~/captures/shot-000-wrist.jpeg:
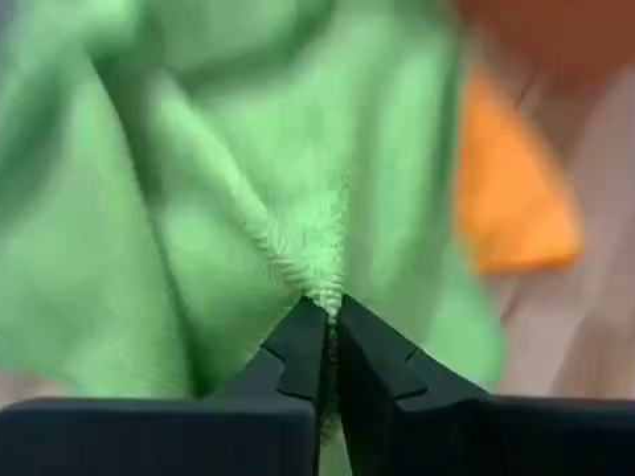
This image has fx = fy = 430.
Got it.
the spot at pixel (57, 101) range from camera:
161 mm
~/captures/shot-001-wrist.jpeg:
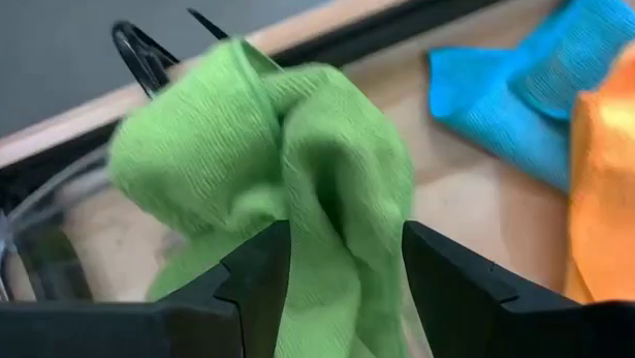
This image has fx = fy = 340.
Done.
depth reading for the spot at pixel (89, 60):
241 mm
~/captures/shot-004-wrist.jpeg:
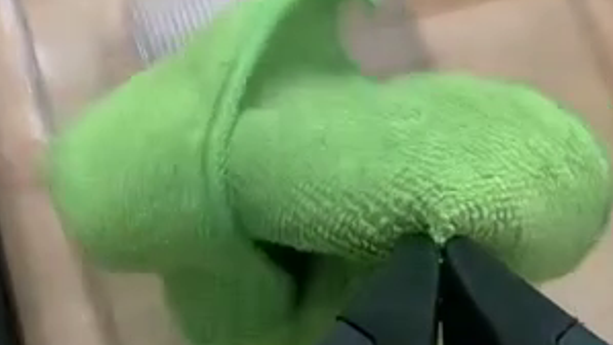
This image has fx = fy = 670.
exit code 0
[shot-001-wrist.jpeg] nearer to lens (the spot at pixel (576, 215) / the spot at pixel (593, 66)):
The spot at pixel (576, 215)
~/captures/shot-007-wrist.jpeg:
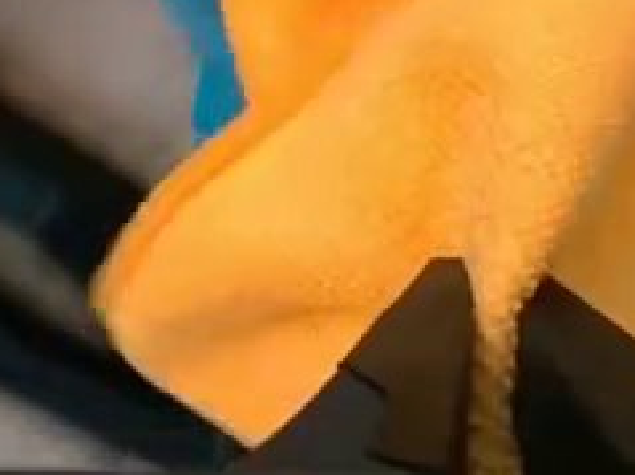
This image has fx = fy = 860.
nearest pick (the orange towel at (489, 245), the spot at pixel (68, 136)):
The orange towel at (489, 245)
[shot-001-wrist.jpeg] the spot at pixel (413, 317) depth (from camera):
224 mm
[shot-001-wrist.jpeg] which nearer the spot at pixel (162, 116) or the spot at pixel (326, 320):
The spot at pixel (162, 116)
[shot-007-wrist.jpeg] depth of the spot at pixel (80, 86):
235 mm
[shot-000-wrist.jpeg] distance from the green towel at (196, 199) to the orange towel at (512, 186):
174 mm
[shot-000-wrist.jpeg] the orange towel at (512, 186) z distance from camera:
239 mm
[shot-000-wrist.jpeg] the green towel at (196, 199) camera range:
150 mm
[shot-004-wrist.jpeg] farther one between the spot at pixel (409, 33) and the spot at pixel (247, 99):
The spot at pixel (409, 33)
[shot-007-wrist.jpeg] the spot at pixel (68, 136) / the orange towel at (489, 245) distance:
169 mm
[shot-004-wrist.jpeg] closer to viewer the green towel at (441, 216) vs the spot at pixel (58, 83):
The green towel at (441, 216)
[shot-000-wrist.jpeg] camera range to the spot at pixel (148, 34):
172 mm
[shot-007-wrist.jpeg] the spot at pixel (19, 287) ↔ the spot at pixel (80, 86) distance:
58 mm
